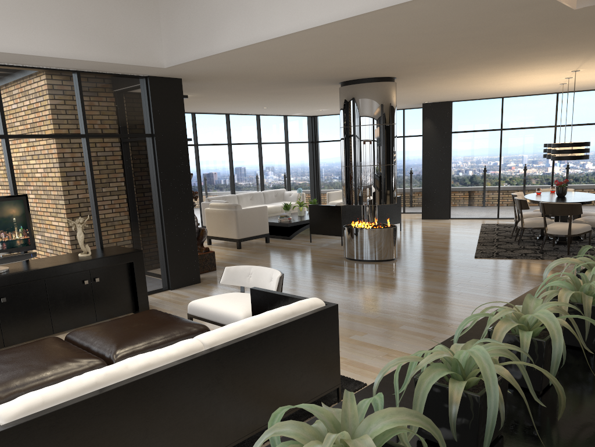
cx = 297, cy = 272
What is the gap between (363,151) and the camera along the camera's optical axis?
25.3ft

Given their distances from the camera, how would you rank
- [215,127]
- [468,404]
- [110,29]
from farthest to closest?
[215,127], [110,29], [468,404]

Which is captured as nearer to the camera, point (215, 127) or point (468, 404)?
point (468, 404)

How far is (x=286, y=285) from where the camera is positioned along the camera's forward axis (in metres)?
6.89

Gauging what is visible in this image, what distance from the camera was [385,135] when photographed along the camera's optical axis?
7.62 meters

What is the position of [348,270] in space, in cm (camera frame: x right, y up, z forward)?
(76, 3, 756)

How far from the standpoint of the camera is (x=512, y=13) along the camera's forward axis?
4180mm

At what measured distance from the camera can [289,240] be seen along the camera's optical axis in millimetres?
10579

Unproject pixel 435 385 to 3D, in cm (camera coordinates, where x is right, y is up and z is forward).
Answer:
(29, -24, 108)

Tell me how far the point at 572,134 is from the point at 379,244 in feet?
20.4

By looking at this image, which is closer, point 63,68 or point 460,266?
point 63,68

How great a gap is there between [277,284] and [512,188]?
9193 millimetres

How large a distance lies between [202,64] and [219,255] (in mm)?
4027

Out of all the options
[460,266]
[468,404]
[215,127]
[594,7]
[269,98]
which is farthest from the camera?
[215,127]

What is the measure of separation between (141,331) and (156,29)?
3.72 meters

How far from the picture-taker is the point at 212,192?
1223 cm

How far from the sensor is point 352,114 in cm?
769

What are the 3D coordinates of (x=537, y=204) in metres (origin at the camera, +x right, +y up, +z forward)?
(5.48, 1.55, 11.72)

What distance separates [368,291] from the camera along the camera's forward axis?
6.38 metres

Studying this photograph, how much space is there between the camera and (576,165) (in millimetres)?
11251

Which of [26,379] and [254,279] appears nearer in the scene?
[26,379]

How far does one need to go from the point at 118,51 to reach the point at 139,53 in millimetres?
247

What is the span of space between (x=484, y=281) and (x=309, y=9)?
13.0ft
